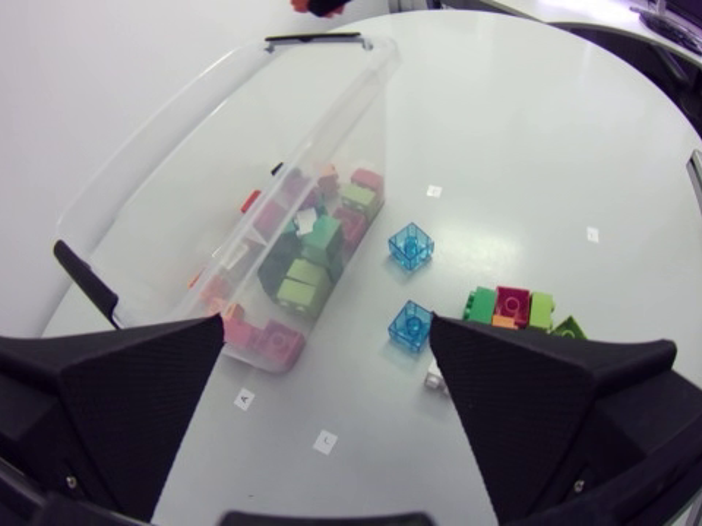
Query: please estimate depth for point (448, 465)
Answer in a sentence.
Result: Looking through the camera, point (448, 465) is about 22.1 cm away.
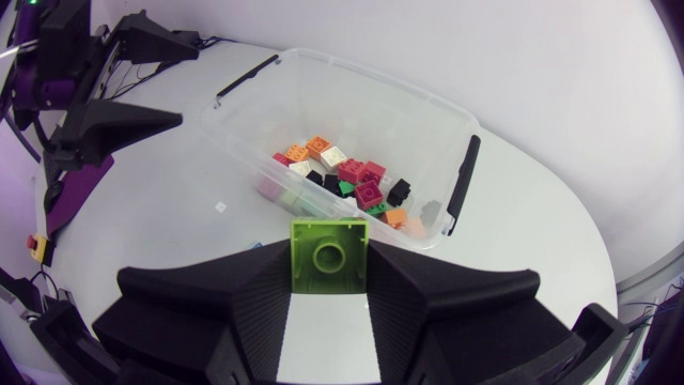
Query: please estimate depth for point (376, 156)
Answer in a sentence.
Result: Looking through the camera, point (376, 156) is about 37.5 cm away.
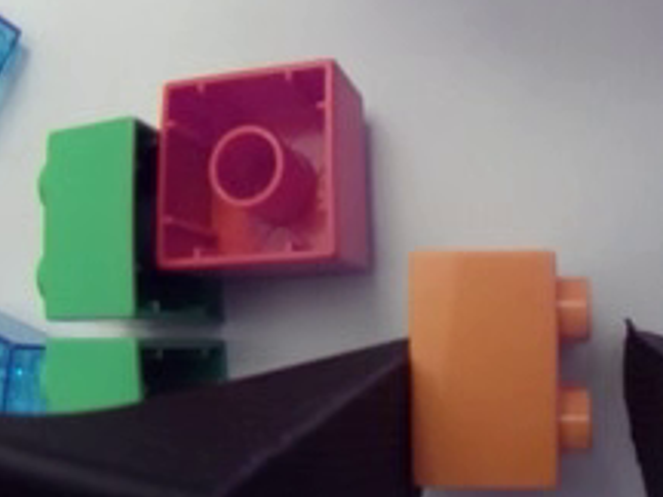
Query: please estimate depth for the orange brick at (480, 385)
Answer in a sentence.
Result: Looking through the camera, the orange brick at (480, 385) is about 8.7 cm away.
